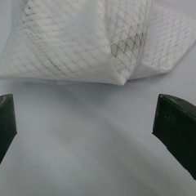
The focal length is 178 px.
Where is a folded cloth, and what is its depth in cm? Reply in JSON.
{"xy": [94, 40], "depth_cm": 11.7}
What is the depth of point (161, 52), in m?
0.17
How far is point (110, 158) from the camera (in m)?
0.13
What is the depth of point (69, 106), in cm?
15.8
